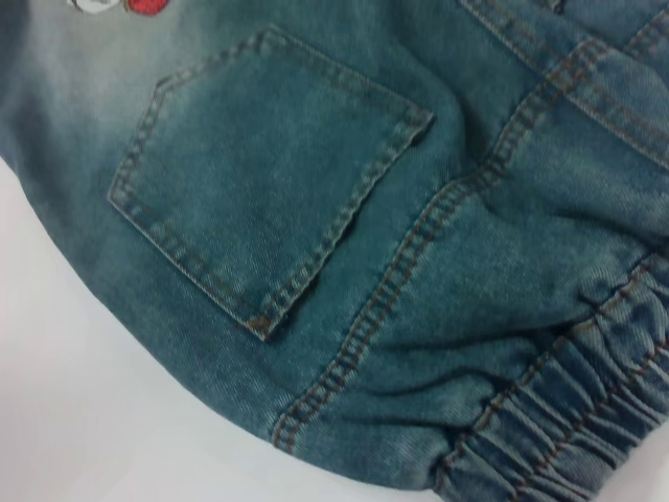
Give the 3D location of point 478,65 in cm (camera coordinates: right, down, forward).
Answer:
(5.7, -7.9, 26.7)

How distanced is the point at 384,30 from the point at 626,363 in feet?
0.57

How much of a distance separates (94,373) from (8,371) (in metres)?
0.05

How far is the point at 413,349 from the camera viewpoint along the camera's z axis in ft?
0.81

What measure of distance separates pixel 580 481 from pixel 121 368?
7.59 inches

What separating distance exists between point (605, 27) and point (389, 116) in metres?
0.10

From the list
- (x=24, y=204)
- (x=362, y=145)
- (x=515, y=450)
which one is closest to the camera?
(x=515, y=450)

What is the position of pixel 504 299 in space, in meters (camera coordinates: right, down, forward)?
(0.061, 0.018, 0.239)

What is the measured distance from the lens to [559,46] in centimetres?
25.4

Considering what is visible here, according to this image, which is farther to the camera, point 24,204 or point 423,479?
point 24,204

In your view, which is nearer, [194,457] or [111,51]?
[194,457]

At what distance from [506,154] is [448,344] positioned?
80 millimetres

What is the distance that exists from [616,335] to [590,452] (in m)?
0.04

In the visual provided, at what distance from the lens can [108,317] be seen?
295 mm

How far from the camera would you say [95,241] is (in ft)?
1.00

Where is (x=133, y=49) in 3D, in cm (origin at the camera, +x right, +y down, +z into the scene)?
(-11.1, -10.8, 34.1)

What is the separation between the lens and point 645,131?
0.24 meters

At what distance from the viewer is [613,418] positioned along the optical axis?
22.4cm

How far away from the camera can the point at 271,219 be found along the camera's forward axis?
28.2 centimetres

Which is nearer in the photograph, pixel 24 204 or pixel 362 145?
pixel 362 145

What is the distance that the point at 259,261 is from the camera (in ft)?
0.91

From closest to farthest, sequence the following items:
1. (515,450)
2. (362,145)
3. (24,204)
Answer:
(515,450)
(362,145)
(24,204)

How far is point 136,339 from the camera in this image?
276mm
